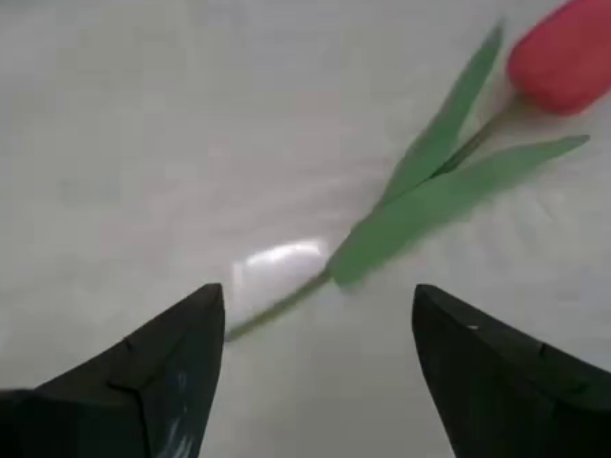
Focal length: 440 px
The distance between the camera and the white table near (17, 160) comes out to 8.6 inches.
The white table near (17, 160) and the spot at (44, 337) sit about 3.7 inches from each other.
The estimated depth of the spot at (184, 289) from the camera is 7.6 inches.
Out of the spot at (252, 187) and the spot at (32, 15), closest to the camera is the spot at (252, 187).
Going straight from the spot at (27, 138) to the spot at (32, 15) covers 2.9 inches.
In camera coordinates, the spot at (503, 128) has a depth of 7.2 inches.
